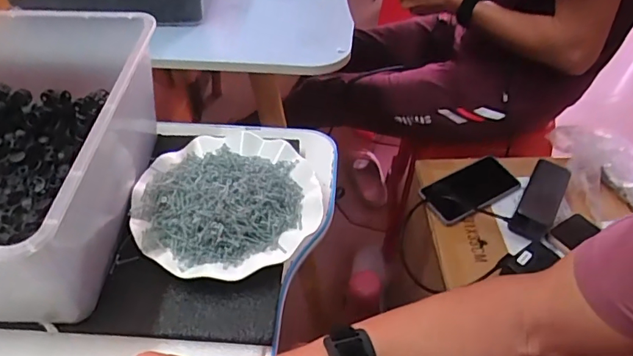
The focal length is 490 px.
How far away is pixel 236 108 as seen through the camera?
1.361 m

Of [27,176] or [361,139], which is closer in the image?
[27,176]

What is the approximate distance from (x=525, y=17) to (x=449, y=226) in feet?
1.090

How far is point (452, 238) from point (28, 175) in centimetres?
56.1

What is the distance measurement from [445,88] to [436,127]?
75 millimetres

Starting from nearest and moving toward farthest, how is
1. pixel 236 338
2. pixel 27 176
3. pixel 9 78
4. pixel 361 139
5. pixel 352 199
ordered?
pixel 236 338 < pixel 27 176 < pixel 9 78 < pixel 352 199 < pixel 361 139

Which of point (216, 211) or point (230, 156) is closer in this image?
point (216, 211)

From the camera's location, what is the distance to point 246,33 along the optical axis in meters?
0.709

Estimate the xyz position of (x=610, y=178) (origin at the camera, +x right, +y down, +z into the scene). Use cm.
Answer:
(47.9, 0.1, 78.7)

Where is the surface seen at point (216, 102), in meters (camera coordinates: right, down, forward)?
(-0.323, -0.244, 1.584)

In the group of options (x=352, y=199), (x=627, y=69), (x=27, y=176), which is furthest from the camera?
(x=627, y=69)

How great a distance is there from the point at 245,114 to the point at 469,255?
762 millimetres

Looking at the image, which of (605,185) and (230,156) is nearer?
(230,156)

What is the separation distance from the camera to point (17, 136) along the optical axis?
1.799ft

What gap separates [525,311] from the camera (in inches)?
14.99

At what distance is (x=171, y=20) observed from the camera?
2.335 ft

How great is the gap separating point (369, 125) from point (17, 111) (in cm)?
59.0

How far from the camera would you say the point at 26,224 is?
0.467 metres

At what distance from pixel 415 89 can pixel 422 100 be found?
3.1 centimetres

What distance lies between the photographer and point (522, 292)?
39.5 cm

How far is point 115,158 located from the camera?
0.522 meters

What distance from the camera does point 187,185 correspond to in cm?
48.4

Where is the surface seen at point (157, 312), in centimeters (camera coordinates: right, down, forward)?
(-14.0, 11.8, 43.0)
